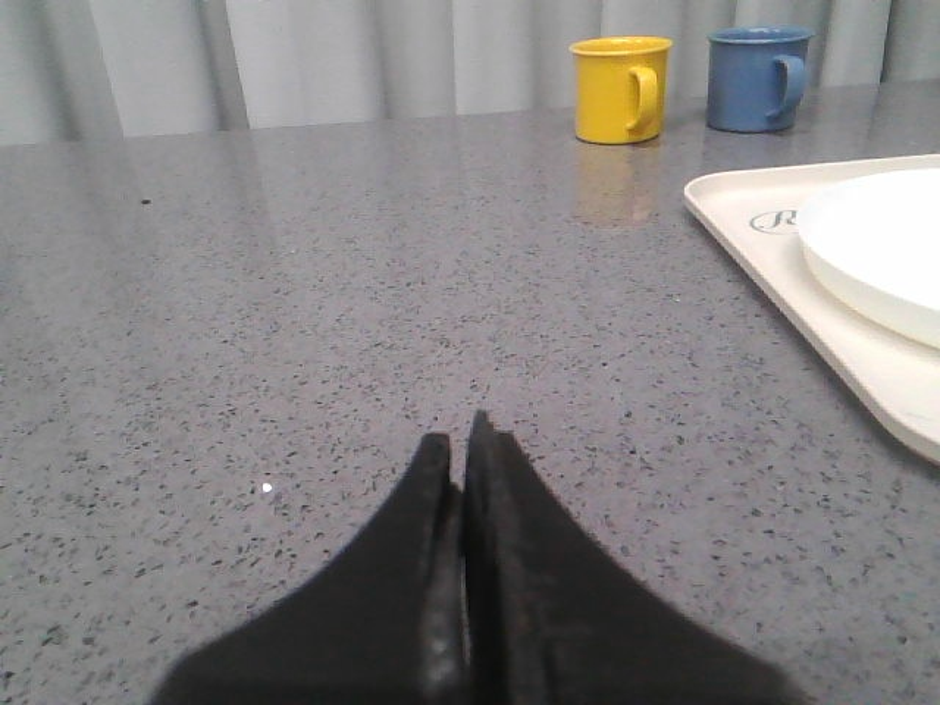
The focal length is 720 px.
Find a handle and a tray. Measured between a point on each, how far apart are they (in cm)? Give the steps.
Handle: at (795, 72), depth ≈ 52.0 cm
Tray: at (749, 209), depth ≈ 40.8 cm
Offset across the image ≈ 13.7 cm
Depth offset = 52.0 - 40.8 = 11.2 cm
Distance = sqrt(offset across the image^2 + depth offset^2) = sqrt(13.7^2 + 11.2^2) = 17.7 cm
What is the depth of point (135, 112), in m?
0.680
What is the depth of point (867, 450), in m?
0.221
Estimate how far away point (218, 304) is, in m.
0.348
